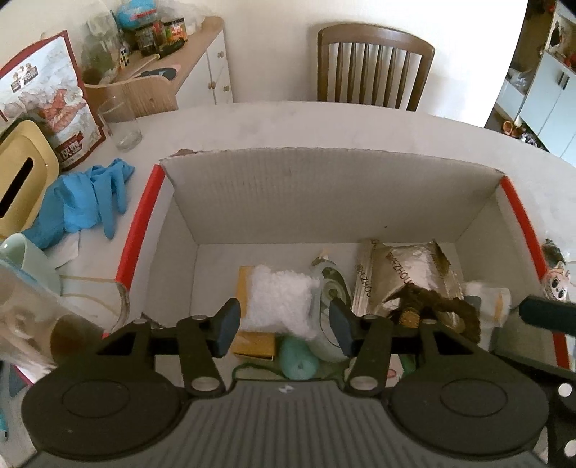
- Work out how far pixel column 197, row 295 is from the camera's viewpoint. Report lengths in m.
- 0.230 metres.
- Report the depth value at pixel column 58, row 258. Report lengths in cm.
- 24.8 centimetres.
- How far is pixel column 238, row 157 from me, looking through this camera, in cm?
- 17.4 centimetres.
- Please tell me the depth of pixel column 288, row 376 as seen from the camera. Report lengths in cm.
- 17.9 centimetres.
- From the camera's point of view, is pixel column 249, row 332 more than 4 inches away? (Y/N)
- Y.
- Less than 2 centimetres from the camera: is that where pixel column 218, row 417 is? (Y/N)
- N.
